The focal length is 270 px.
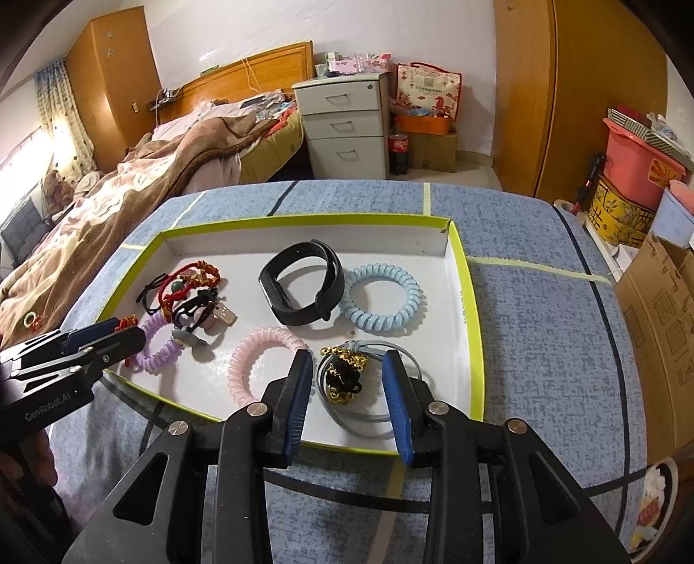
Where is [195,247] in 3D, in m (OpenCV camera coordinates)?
(-0.148, -0.044, 0.233)

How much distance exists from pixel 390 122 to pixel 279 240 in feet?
4.230

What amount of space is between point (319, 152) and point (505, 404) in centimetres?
133.6

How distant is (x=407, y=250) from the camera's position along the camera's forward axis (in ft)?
0.646

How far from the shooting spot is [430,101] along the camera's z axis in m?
1.092

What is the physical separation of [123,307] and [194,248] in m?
0.095

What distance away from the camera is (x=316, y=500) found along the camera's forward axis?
0.100m

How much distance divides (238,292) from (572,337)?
0.248m

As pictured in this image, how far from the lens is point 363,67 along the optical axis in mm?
1014

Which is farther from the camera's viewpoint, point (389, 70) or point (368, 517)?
point (389, 70)

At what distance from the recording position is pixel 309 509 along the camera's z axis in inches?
3.80

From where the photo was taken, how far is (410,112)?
1.149 m

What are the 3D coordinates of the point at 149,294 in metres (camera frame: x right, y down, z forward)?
(-0.189, 0.002, 0.208)

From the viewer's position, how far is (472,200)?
0.785 ft

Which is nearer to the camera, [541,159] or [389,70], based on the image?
[541,159]

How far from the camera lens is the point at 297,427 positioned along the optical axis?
80mm

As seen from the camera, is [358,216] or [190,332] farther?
[358,216]

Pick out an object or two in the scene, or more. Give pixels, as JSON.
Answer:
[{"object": "gold-chain hair tie", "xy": [345, 375]}]
